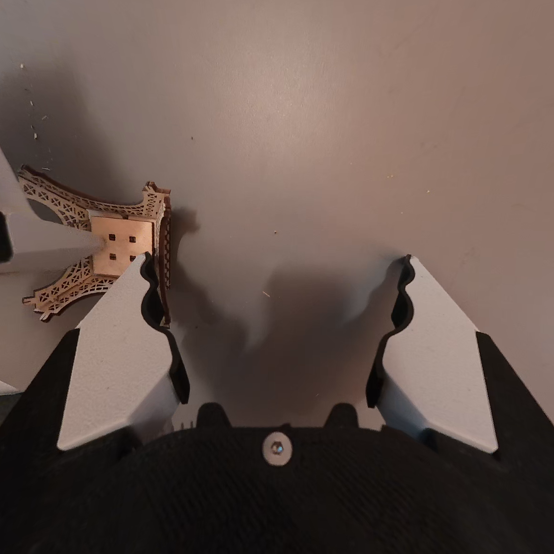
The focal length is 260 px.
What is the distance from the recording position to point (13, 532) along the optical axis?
4.4cm

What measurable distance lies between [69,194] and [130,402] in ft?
0.379

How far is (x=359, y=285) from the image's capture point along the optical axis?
15.0 centimetres

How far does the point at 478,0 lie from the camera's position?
11.0 cm

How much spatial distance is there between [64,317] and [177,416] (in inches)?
3.92

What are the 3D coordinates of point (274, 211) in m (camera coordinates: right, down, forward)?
(-0.001, -0.037, 0.141)

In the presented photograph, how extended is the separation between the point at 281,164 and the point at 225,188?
0.033 m

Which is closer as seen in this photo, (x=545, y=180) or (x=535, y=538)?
(x=535, y=538)

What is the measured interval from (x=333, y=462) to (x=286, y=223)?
114mm

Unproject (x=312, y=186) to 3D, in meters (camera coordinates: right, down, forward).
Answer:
(0.019, -0.050, 0.136)

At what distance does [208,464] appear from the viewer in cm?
4.9

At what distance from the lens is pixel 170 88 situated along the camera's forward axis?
12.7cm

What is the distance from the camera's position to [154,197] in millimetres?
121

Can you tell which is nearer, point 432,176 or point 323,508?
point 323,508

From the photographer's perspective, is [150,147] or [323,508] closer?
[323,508]

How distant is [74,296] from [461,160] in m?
0.214

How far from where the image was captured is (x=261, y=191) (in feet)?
0.456

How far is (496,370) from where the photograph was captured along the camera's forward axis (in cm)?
7.0

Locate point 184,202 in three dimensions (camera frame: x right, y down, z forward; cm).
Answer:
(-5.2, -4.3, 14.3)

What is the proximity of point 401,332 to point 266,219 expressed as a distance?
0.301 feet

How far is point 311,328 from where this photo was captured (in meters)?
0.160
